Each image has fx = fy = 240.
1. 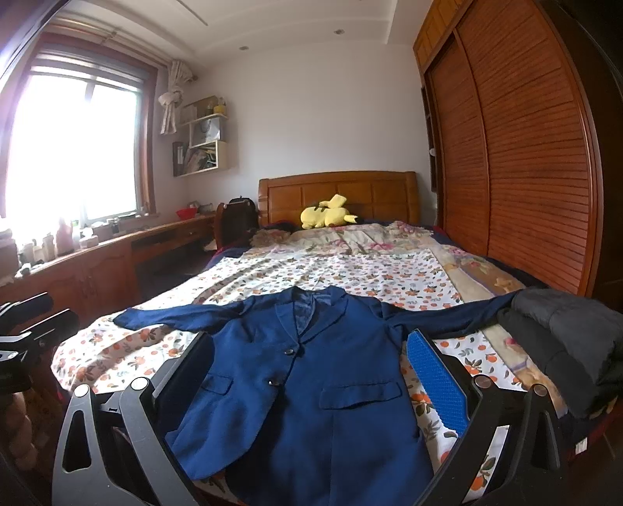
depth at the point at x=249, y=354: 48 centimeters
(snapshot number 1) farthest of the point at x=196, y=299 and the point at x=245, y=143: the point at x=245, y=143
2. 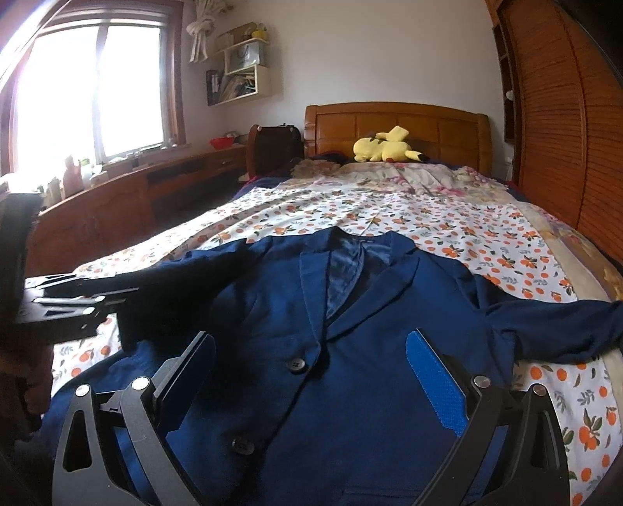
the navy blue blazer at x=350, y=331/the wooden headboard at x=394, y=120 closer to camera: the navy blue blazer
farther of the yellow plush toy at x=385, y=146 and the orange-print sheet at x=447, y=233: the yellow plush toy
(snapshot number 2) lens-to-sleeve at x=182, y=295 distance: 29 centimeters
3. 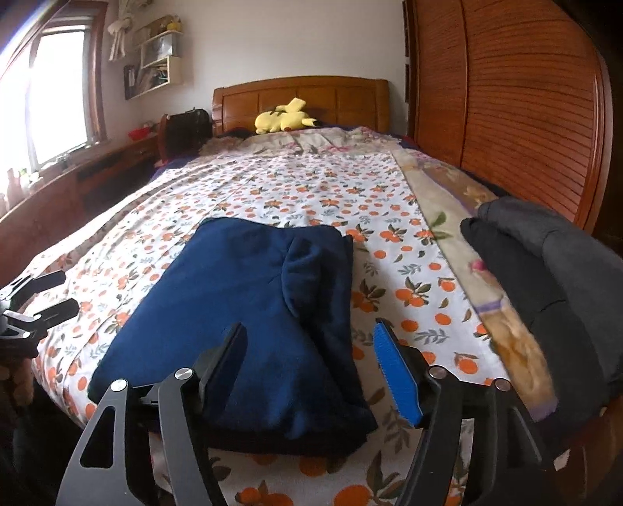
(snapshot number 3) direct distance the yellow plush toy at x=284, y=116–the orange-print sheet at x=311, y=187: 125 centimeters
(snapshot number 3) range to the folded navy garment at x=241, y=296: 22 centimeters
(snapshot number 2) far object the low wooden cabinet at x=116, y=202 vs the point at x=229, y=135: the point at x=229, y=135
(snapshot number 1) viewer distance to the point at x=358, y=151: 202 centimeters
